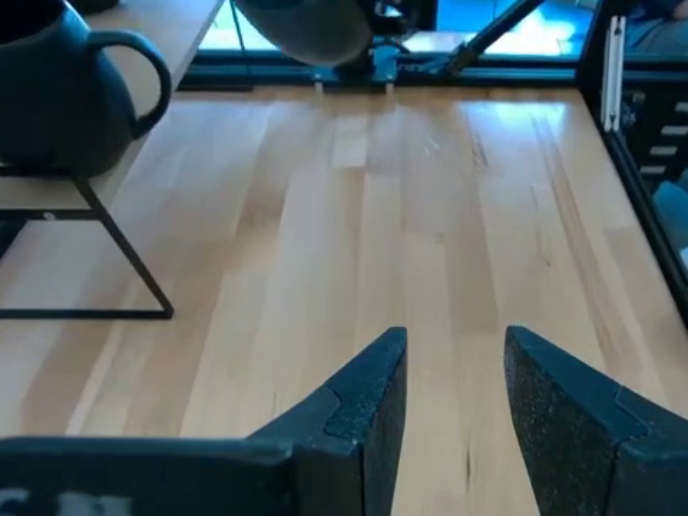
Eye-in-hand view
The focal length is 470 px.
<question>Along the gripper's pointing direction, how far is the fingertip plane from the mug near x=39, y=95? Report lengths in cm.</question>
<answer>~21.5 centimeters</answer>
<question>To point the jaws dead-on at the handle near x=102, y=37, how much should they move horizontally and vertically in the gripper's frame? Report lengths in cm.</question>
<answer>22.3 centimeters to the left; 9.3 centimeters up</answer>
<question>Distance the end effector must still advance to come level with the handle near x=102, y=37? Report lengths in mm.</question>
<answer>~251 millimeters</answer>
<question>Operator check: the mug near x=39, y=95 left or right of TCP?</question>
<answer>left</answer>
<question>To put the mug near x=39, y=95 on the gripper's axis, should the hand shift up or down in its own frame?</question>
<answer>up</answer>
